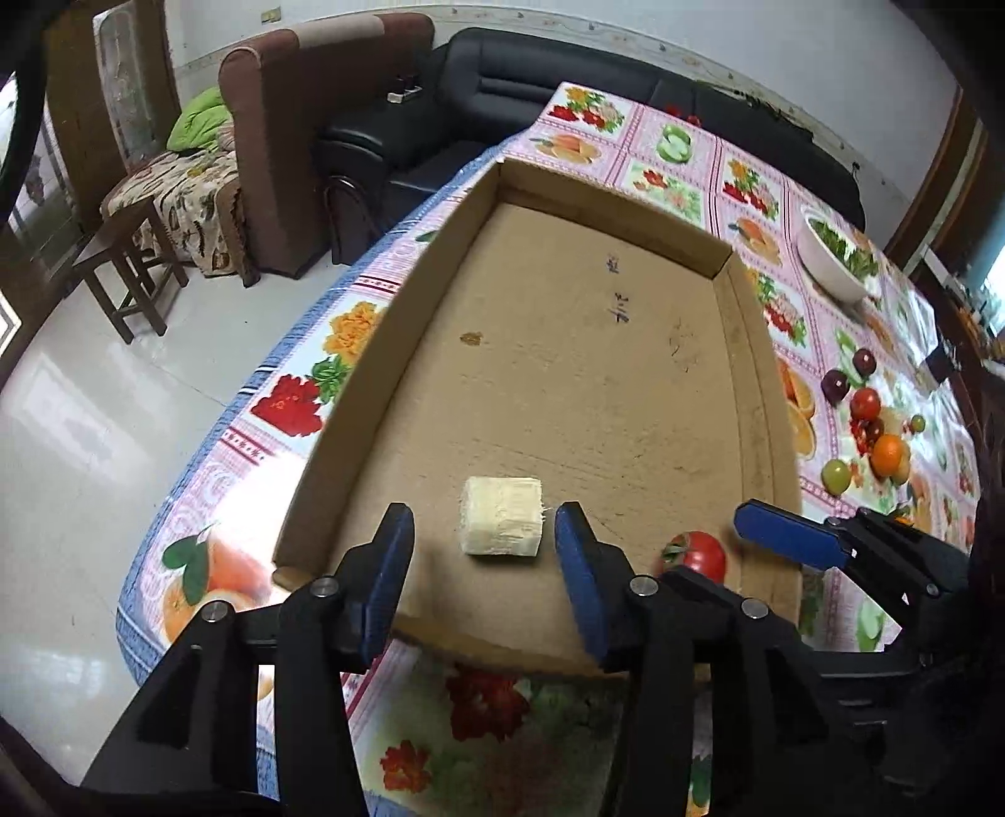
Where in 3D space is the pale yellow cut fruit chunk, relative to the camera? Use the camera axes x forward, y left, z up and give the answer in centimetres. (12.5, -0.6, -3.4)
